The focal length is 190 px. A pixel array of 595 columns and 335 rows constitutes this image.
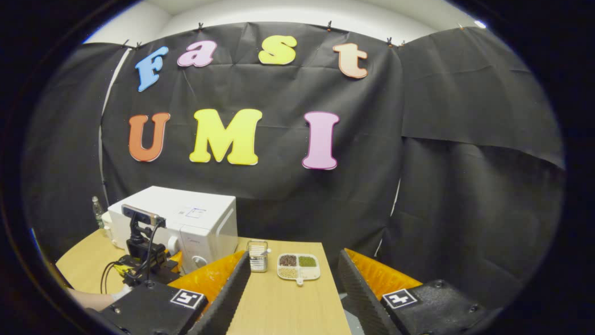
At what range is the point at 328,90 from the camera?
82.9 centimetres

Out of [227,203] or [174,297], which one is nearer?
[174,297]

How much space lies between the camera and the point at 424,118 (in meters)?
0.682

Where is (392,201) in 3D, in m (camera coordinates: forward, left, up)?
(0.878, -0.517, -0.195)

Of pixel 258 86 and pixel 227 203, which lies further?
pixel 258 86

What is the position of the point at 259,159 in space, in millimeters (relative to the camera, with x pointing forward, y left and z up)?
(854, 180, 45)

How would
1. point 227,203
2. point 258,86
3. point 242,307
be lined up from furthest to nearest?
1. point 258,86
2. point 227,203
3. point 242,307

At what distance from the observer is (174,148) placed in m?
0.804

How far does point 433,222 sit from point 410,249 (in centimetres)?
20.4

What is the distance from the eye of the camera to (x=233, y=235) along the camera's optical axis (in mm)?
636

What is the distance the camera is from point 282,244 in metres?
0.740

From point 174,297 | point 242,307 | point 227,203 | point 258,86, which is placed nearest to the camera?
point 174,297

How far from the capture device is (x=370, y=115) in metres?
0.844

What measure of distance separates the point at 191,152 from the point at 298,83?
0.668 meters

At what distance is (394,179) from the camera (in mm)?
866

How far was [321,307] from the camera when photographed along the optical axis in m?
0.377

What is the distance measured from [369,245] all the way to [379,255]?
0.331 feet

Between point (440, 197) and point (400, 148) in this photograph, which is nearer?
point (440, 197)

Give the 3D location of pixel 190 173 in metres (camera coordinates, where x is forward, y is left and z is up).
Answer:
(0.831, 0.557, -0.023)

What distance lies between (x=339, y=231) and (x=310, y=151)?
0.493 m

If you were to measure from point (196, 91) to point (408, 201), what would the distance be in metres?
1.259

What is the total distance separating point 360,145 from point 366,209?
0.375m

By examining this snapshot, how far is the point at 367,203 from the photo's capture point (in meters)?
0.880
